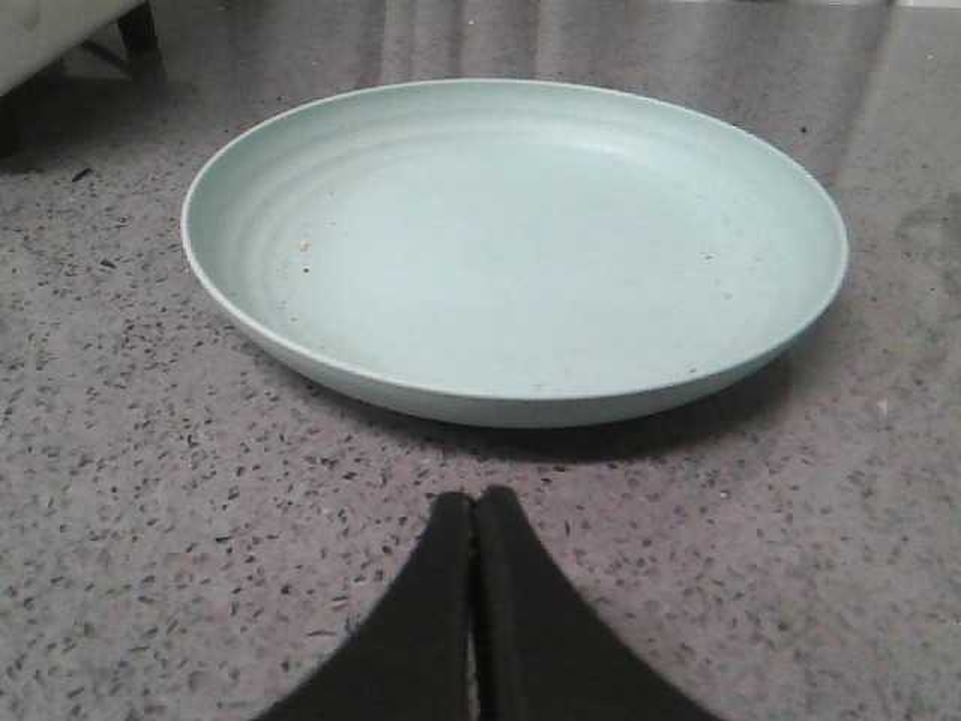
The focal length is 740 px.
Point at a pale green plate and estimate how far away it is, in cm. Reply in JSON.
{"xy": [511, 242], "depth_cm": 25.8}
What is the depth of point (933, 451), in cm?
19.1
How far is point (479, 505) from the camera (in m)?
0.10
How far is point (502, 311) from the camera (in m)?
0.23
